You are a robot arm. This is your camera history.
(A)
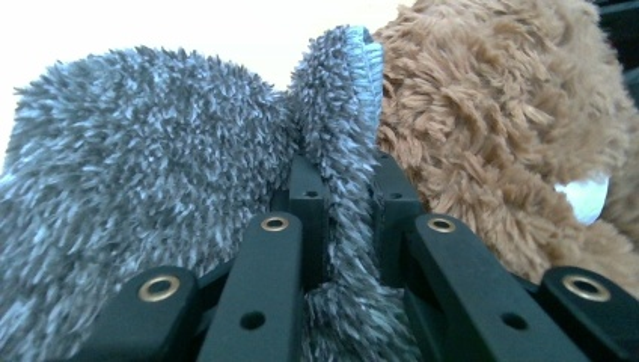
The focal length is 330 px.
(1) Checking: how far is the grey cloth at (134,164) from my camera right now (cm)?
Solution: 11 centimeters.
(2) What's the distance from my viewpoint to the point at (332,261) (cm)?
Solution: 8 centimeters.
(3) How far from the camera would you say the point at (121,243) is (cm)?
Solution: 10 centimeters.
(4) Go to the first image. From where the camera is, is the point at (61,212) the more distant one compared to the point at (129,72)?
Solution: Nope.
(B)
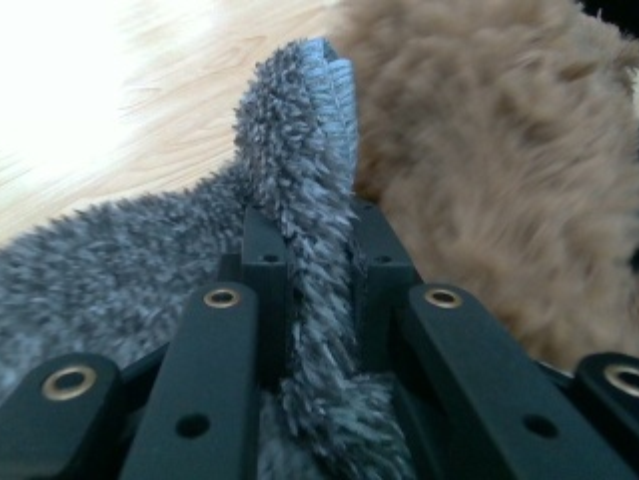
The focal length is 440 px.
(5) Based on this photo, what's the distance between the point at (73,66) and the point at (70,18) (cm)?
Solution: 6 centimeters.
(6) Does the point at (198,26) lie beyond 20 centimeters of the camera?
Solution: Yep.
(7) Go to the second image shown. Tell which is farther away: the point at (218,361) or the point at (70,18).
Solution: The point at (70,18).
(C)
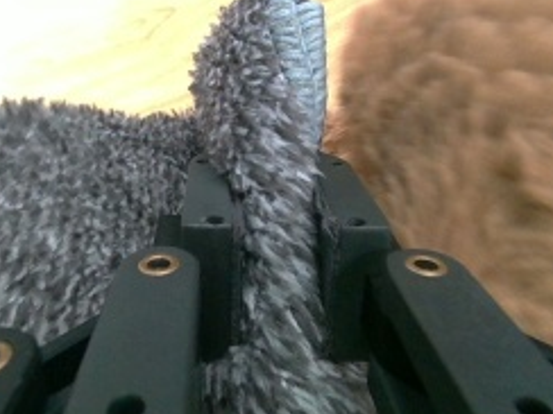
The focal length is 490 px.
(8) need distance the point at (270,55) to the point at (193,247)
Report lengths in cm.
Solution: 5 centimeters.
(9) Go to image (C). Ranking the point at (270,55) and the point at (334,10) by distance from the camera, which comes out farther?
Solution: The point at (334,10).
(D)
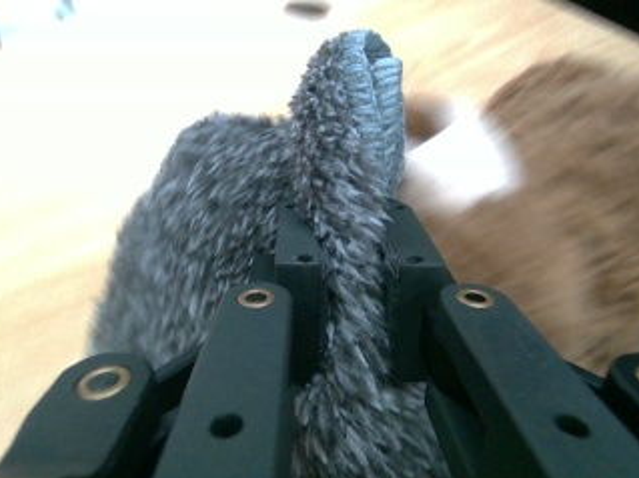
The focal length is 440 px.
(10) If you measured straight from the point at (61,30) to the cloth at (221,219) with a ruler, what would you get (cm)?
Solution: 39 centimeters.
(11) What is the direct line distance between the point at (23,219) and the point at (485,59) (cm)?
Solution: 39 centimeters.
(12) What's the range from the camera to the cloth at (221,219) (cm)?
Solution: 12 centimeters.
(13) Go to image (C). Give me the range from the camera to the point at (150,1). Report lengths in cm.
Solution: 34 centimeters.
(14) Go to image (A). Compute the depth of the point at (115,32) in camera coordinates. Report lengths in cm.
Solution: 31 centimeters.
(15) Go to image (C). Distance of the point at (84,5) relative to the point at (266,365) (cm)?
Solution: 31 centimeters.
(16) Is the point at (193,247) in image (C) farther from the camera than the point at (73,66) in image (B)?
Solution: Nope.
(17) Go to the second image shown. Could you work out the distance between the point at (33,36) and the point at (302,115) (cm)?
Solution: 31 centimeters.
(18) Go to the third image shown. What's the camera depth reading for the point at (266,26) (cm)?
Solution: 12 centimeters.
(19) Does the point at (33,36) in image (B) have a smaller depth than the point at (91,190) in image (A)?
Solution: Nope.
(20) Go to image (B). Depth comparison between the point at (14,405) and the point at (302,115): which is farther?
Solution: The point at (302,115).
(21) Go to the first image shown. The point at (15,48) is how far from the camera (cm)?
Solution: 28 centimeters.
